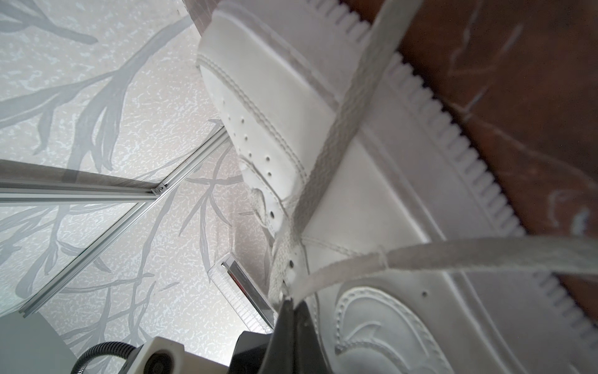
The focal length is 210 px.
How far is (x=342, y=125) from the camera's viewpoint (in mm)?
69

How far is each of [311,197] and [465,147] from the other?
0.05 meters

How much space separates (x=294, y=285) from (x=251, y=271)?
2.299 ft

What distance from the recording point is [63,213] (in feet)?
1.62

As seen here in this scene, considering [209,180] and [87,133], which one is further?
[209,180]

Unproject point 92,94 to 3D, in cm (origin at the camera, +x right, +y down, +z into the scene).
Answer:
(-32.1, -14.2, 34.1)

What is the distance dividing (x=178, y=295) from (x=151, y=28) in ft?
2.42

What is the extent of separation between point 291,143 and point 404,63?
4.5cm

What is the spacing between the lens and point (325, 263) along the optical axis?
0.09 meters

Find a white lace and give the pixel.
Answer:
[453,252]

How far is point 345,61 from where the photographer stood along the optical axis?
0.07m

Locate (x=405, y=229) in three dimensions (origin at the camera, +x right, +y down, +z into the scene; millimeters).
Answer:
(39, 13, 71)

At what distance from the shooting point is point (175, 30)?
35.2cm

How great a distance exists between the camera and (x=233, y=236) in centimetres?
75.5

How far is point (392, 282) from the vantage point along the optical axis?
0.247ft

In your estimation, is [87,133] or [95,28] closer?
[95,28]

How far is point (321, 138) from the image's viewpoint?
0.247ft

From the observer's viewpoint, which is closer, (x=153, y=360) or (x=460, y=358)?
(x=460, y=358)
